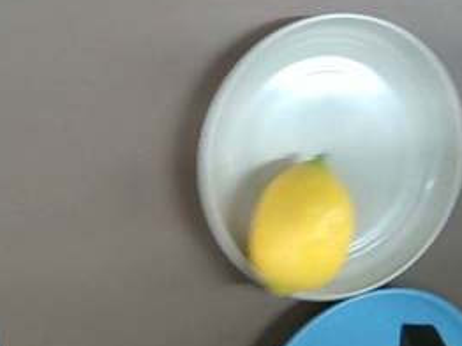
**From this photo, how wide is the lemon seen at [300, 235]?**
Roughly 7.7 cm

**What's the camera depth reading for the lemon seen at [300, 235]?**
Roughly 43.3 cm

